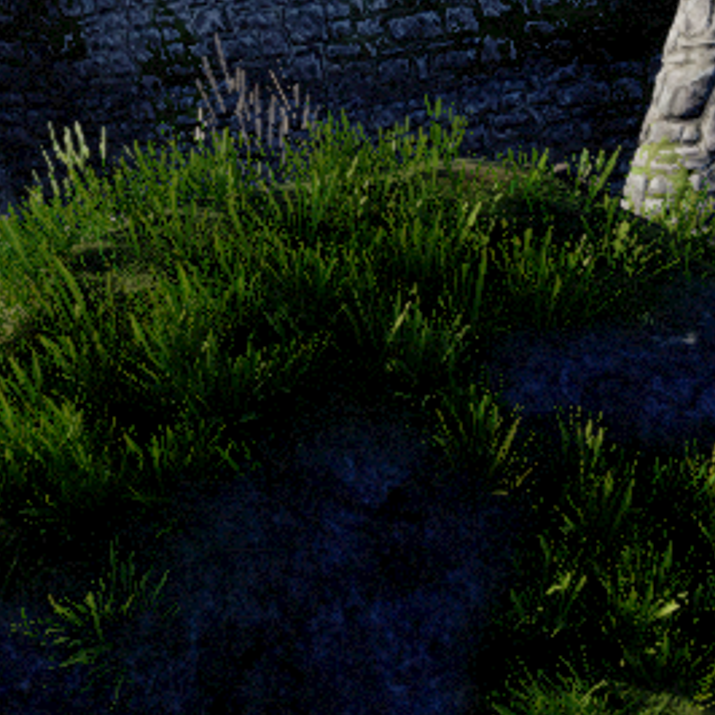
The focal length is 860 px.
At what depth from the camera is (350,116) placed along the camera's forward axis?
22022 mm

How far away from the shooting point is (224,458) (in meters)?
6.36

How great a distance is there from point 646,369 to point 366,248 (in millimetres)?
2809

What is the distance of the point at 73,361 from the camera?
675 cm

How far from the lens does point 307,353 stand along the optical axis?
7446 mm

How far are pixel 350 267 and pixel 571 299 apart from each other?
2.01 m

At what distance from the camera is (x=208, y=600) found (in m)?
6.01

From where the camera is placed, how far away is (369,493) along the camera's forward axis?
264 inches

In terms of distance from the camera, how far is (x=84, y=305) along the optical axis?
7456 millimetres

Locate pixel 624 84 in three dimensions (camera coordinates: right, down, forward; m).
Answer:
(5.50, -5.27, 18.41)

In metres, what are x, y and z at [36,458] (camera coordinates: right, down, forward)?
(-2.11, 0.73, 5.96)

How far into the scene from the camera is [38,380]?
665 centimetres

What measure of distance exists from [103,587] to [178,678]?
81 centimetres

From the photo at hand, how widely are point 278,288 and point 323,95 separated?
53.0 feet

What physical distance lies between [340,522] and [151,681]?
5.80 feet

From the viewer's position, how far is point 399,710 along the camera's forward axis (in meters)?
5.68

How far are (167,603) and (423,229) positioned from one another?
3900 millimetres

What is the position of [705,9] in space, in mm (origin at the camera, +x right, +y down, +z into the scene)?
(5286, -5023, 13758)
